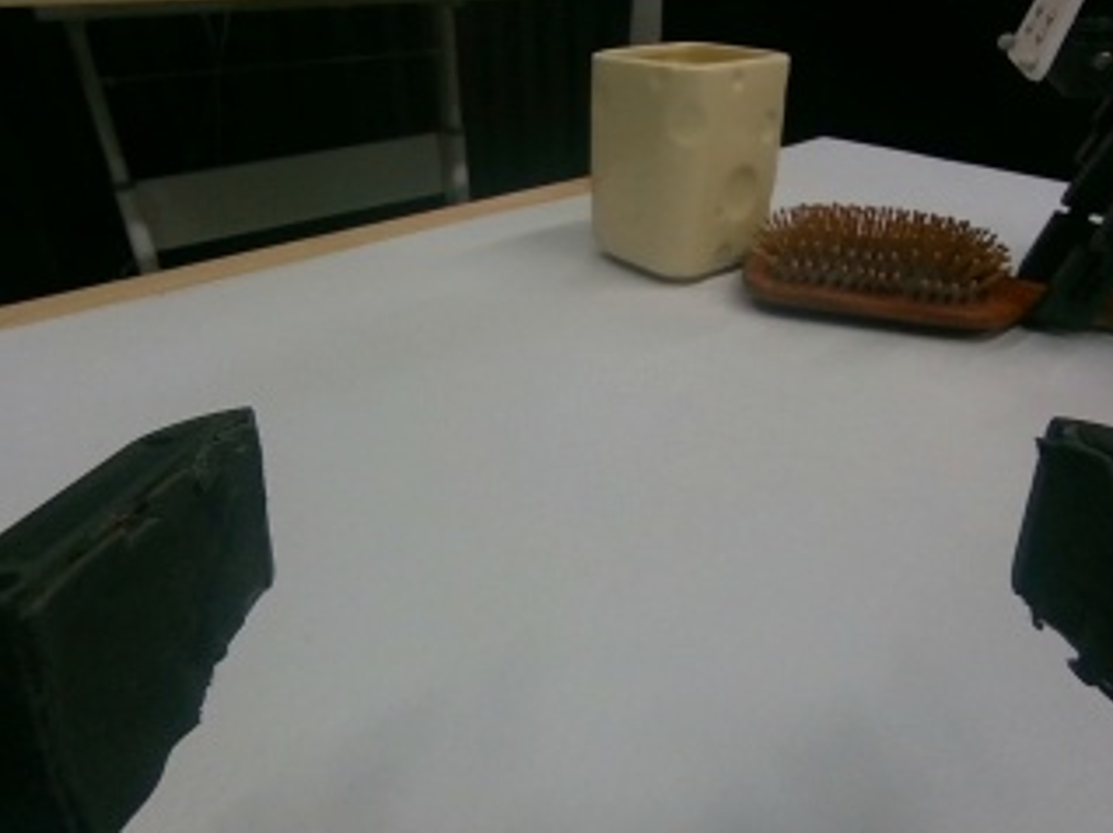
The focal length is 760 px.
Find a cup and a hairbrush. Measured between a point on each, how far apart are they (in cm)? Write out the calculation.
Cup: at (687, 155), depth: about 37.4 cm
Hairbrush: at (950, 271), depth: about 35.5 cm
Gap across the image: about 13.5 cm
Depth gap = 37.4 - 35.5 = 1.9 cm
Straight-line distance = sqrt(gap across the image^2 + depth gap^2) = sqrt(13.5^2 + 1.9^2) = 13.6 cm
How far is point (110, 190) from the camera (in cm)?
153.4
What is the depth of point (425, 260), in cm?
45.4
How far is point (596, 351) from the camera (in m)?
0.350
